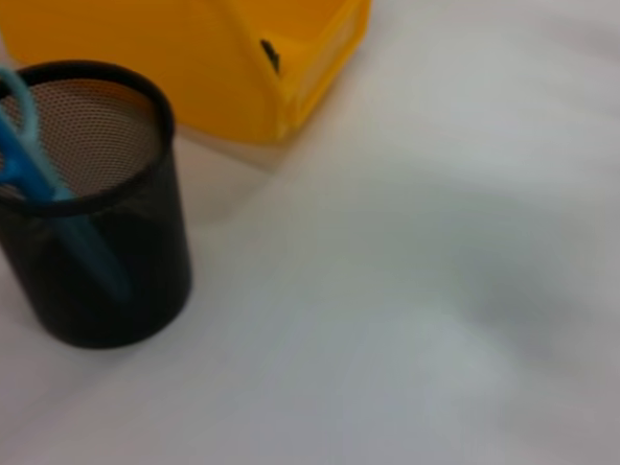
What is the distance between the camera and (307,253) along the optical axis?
33.9 cm

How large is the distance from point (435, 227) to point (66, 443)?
0.214 metres

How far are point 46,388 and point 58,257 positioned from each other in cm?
7.4

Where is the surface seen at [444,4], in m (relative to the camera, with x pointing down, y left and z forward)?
(-0.176, -0.104, 0.498)

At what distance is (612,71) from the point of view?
0.457m

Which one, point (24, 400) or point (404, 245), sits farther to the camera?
point (404, 245)

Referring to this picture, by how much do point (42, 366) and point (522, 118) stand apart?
32.0 cm

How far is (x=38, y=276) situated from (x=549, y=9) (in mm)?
428

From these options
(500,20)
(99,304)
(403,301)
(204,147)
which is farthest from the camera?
(500,20)

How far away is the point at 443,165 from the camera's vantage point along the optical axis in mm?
387

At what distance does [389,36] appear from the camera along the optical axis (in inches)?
18.45

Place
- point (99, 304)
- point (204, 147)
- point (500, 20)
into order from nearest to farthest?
1. point (99, 304)
2. point (204, 147)
3. point (500, 20)

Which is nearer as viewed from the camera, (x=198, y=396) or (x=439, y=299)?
(x=198, y=396)

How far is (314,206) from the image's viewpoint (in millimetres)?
360

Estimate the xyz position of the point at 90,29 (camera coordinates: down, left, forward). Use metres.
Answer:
(-0.113, 0.122, 0.359)

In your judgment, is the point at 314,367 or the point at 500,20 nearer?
the point at 314,367

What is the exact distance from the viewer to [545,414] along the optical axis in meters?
0.289

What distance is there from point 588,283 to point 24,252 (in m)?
0.272

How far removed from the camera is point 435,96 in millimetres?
428

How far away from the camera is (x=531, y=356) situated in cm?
30.8

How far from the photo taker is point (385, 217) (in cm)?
35.8

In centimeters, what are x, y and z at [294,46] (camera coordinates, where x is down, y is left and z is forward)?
(-12.9, 1.1, 44.5)

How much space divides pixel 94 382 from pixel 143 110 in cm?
12.3
